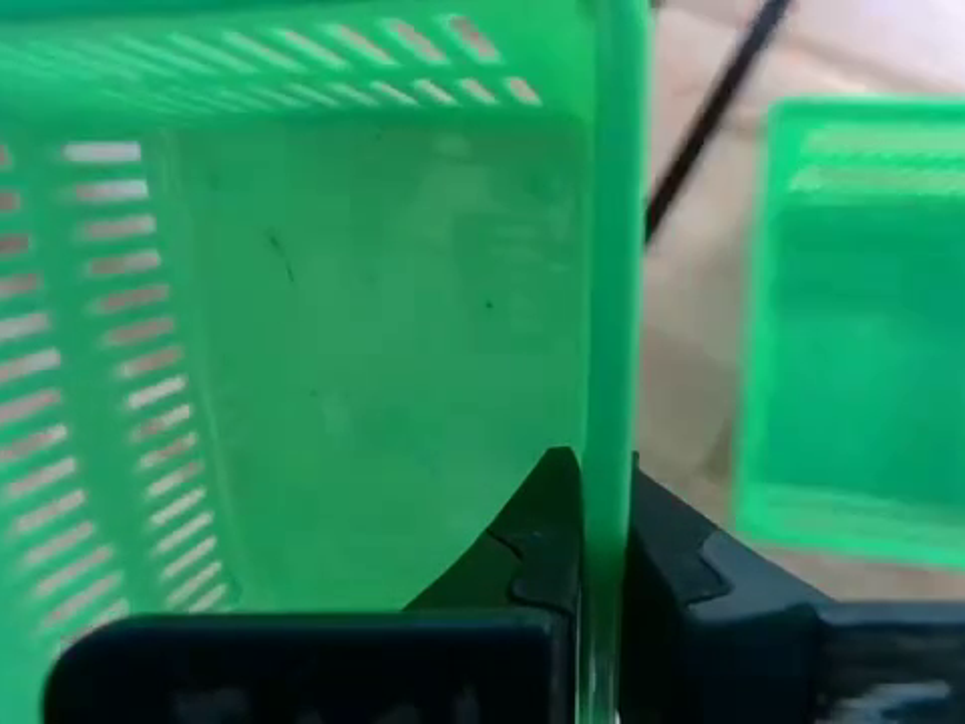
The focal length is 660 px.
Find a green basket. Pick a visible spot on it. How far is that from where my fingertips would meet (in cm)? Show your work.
Where the fingertips would meet: pixel (590, 474), depth ≈ 10.9 cm
Green basket: pixel (937, 439), depth ≈ 25.5 cm
Forward = object depth - fingertip depth = 25.5 - 10.9 = 14.6 cm
Right of the fingertips ≈ 15.1 cm
Down from the fingertips ≈ 1.2 cm
Distance = sqrt(forward^2 + right^2 + down^2) = sqrt(14.6^2 + 15.1^2 + 1.2^2) = 21.0 cm
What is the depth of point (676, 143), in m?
0.29
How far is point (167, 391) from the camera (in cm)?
16.1
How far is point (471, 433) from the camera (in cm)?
15.7
